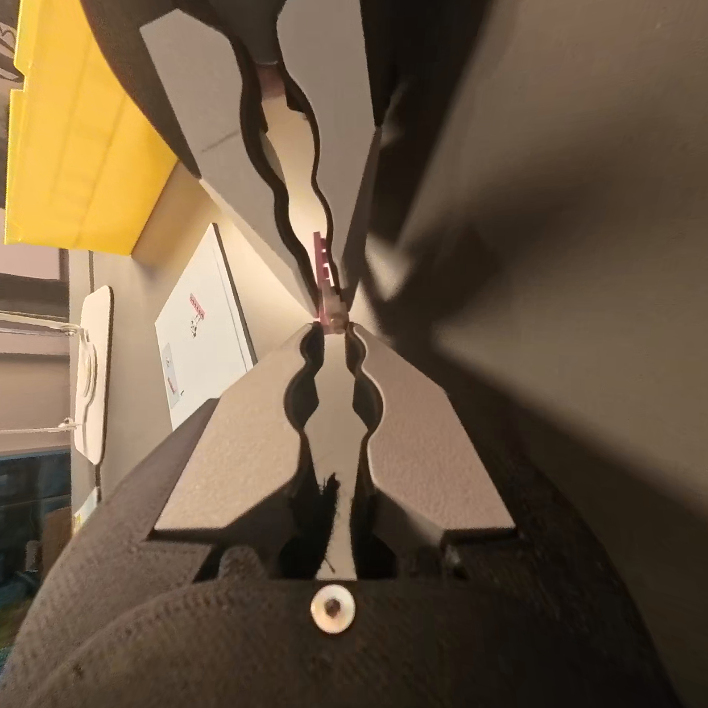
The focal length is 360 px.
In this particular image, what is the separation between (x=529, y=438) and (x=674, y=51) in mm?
106

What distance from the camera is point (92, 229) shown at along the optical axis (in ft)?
1.12

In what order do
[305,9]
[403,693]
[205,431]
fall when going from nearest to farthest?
1. [403,693]
2. [205,431]
3. [305,9]

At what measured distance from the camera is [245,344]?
217 millimetres

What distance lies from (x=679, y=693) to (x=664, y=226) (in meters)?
0.11

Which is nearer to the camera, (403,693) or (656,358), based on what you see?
(403,693)

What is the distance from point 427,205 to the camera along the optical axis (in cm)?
14.1

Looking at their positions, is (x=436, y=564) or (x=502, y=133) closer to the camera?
(x=436, y=564)

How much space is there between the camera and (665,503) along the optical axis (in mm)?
90

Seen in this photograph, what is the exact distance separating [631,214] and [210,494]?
123 millimetres

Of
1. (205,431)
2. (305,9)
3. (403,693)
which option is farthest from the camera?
(305,9)

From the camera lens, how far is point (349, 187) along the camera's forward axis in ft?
0.41

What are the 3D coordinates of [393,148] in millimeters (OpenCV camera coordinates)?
(16, -85, 154)

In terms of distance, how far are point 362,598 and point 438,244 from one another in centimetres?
11.8

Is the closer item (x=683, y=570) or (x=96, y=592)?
(x=96, y=592)

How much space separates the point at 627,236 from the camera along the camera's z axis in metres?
0.10

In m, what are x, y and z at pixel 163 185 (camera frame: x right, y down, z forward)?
(-0.178, -0.154, 0.328)

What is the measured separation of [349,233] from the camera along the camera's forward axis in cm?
13.0

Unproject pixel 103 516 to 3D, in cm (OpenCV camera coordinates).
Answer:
(-4.6, 3.0, 6.3)

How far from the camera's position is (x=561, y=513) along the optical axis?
6.8 cm

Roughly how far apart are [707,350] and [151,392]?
0.36m

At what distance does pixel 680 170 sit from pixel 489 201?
4.7 cm

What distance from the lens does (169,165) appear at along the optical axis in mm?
313
